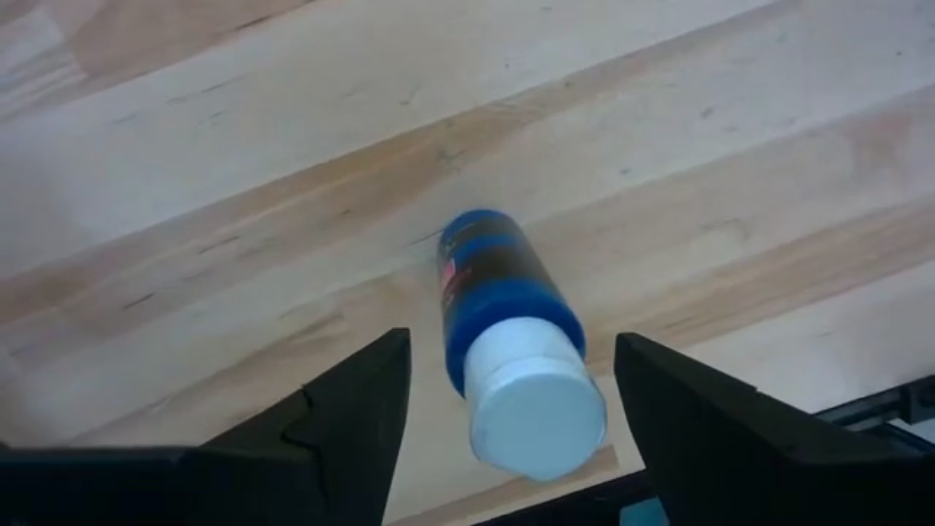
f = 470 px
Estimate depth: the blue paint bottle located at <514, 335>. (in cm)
About 9.9 centimeters.
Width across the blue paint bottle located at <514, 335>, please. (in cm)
About 3.2 centimeters.
